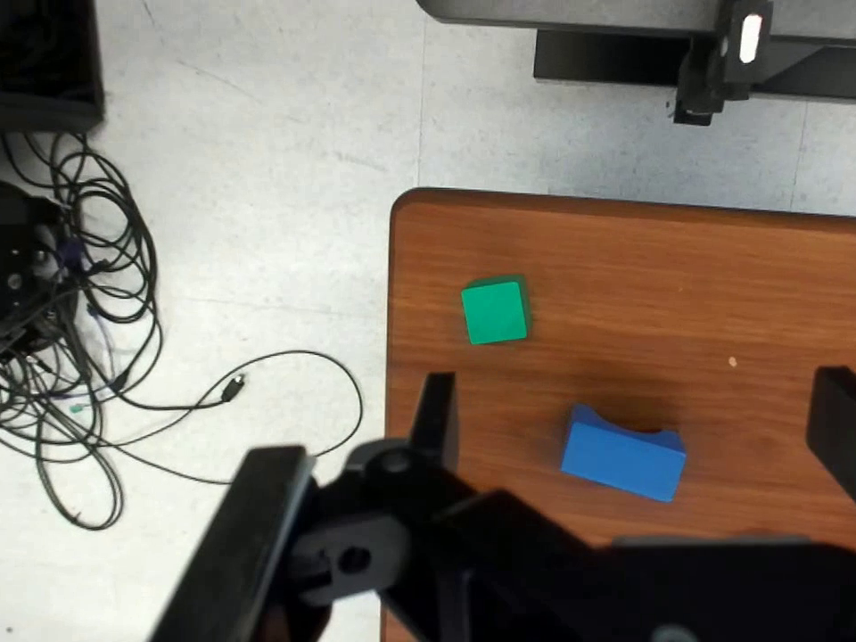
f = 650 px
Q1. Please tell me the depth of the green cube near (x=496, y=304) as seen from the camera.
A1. roughly 30.8 cm

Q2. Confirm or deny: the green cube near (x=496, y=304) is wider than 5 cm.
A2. nope

